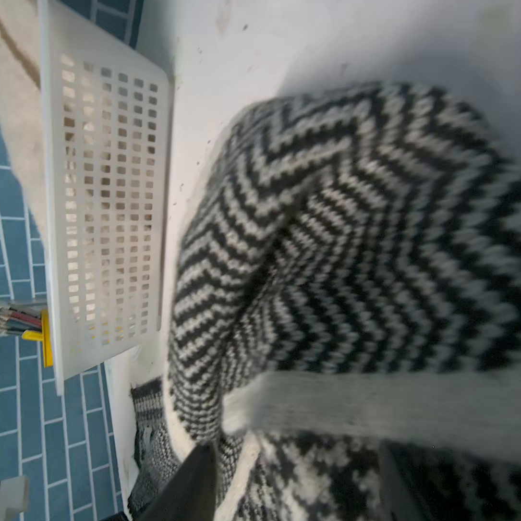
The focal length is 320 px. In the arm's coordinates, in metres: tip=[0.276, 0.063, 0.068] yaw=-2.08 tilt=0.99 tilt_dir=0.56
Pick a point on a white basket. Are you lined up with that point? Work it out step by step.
White basket: at (103, 87)
Going straight down, the gripper lands at: (404, 400)
Gap right in the image ~ -0.242 m
Gap up in the image ~ 0.182 m
Image right, in the arm's axes = (cos(yaw), sin(yaw)) = (cos(-2.08), sin(-2.08)) = (-0.487, -0.873)
Image up, in the arm's axes = (-sin(yaw), cos(yaw)) = (0.873, -0.487)
Move = gap right * image right + gap up * image up = -0.242 * (-0.487, -0.873) + 0.182 * (0.873, -0.487) = (0.277, 0.123) m
New position = tip + move = (0.276, 0.063) + (0.277, 0.123) = (0.553, 0.186) m
Length of the move = sqrt(0.277**2 + 0.123**2) = 0.303 m
Lined up (within 0.02 m)? 0.303 >= 0.02, so no
